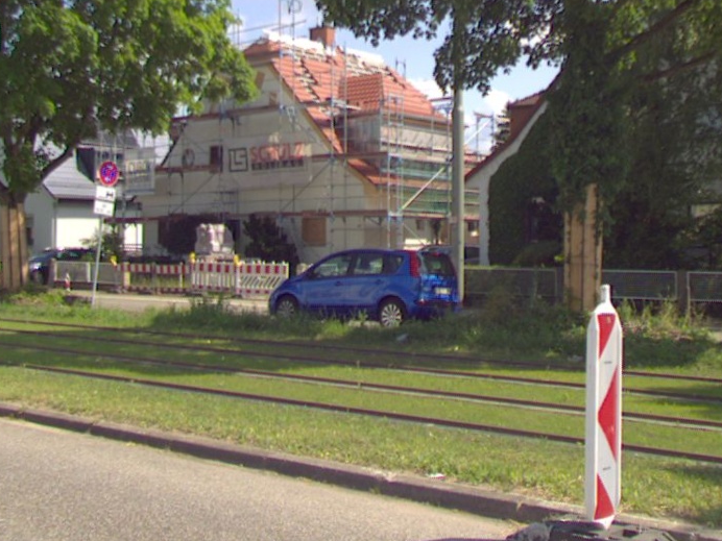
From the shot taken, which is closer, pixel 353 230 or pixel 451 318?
pixel 451 318

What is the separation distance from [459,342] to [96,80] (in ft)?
52.9

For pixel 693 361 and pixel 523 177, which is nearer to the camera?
pixel 693 361

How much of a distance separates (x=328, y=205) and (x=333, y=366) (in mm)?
24765

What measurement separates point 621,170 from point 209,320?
26.3ft

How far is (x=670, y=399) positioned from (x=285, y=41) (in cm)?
3440

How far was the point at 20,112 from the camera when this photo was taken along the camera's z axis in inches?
943

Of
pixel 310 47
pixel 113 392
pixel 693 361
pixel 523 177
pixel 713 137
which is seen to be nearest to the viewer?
pixel 113 392

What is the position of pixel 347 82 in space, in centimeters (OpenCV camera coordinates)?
(-58, -747, 4229)

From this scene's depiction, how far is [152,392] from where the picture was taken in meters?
11.0

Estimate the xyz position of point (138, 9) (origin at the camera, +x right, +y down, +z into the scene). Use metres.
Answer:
(-5.10, -5.79, 23.37)

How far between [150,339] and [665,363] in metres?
8.88

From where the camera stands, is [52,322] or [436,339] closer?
[436,339]

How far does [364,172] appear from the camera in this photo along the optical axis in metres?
37.5

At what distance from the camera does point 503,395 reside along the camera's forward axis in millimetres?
10974

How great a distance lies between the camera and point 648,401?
10.5 m

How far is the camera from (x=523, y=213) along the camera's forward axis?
108ft

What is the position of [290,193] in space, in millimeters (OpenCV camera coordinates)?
(-2708, -2882, 39476)

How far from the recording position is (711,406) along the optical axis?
404 inches

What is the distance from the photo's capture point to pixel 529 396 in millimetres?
10972

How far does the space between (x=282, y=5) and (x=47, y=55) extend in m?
15.5

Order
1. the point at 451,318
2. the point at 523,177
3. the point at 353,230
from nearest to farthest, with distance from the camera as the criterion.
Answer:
the point at 451,318 → the point at 523,177 → the point at 353,230

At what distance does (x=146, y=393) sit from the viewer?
11010mm
